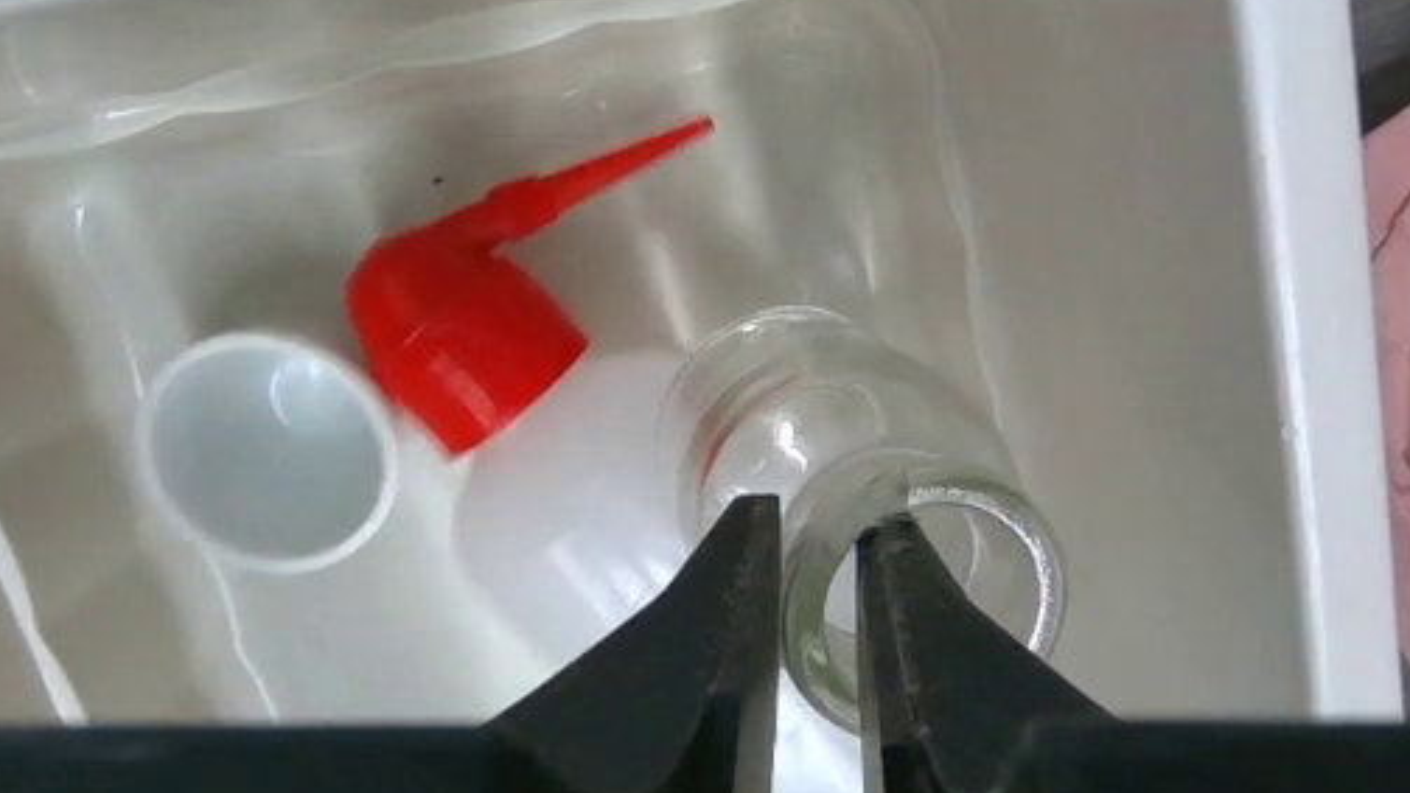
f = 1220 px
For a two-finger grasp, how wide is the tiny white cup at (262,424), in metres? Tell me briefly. From the image, the width of the tiny white cup at (262,424) is estimated at 0.043m.
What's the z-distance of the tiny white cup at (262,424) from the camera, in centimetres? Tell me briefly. The distance from the camera to the tiny white cup at (262,424) is 22.5cm.
